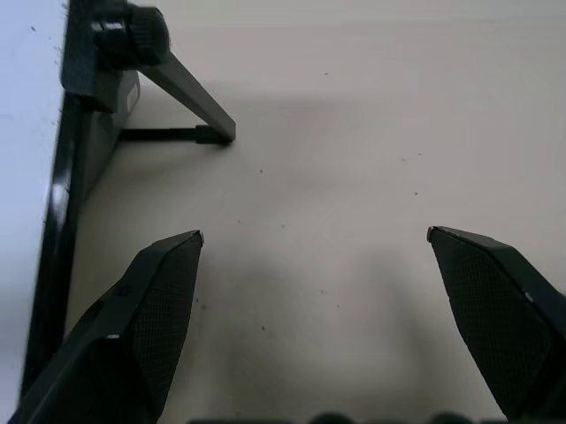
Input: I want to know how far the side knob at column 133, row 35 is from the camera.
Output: 8.8 centimeters.
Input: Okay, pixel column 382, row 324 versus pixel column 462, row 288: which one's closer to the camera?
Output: Pixel column 462, row 288.
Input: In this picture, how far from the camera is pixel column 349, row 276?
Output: 12.0 centimeters.
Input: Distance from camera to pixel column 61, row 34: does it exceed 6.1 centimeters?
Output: Yes.
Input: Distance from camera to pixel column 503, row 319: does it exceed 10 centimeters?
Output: No.
